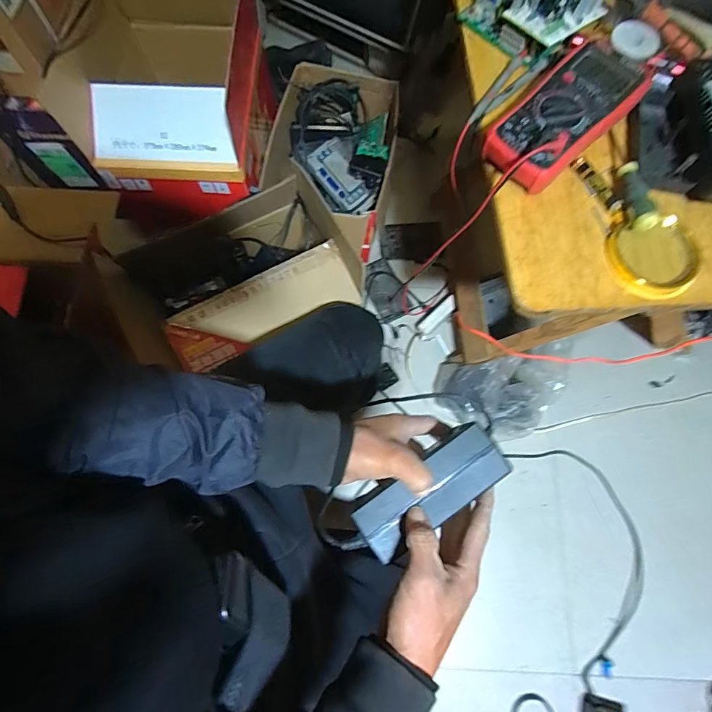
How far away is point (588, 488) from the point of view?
881 millimetres

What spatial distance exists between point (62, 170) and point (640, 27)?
1.053 m

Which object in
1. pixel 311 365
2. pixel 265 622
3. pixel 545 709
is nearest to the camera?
pixel 265 622

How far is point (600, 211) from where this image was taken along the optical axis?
470 mm

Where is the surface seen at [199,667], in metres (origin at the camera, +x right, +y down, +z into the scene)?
(-0.102, 0.202, 0.278)

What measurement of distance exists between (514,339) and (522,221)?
15.87 inches

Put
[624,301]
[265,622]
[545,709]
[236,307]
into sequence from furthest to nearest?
1. [545,709]
2. [236,307]
3. [624,301]
4. [265,622]

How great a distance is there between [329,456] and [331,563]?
10.64 inches

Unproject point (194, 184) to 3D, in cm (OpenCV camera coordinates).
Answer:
(-31.8, -33.8, 84.5)

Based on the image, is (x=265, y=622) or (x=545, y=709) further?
(x=545, y=709)

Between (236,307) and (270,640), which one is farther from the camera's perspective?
(236,307)

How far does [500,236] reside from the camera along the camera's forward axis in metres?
0.463

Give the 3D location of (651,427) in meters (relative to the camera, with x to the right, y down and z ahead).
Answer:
(0.651, 0.158, 0.944)

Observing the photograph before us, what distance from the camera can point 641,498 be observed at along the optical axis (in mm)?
906

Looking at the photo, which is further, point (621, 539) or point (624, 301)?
point (621, 539)

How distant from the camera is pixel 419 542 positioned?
35.6 cm

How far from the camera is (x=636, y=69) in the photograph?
467mm

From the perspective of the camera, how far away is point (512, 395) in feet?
2.662

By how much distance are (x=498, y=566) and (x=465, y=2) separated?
0.958 meters

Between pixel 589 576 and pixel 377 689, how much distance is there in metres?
0.699

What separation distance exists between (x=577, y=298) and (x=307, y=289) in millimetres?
408

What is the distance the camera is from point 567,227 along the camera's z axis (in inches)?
18.28

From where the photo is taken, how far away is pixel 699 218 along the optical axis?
47.6 cm
